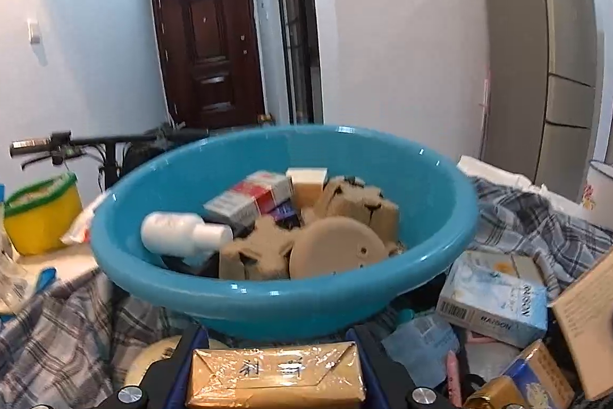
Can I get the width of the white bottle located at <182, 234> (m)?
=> 0.040
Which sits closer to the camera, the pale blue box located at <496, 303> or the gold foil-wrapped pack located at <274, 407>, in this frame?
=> gold foil-wrapped pack
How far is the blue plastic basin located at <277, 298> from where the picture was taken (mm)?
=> 154
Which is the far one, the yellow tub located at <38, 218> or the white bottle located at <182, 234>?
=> yellow tub
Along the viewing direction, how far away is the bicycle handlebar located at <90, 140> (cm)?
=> 62.0
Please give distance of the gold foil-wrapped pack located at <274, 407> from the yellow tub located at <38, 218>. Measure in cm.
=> 45.6
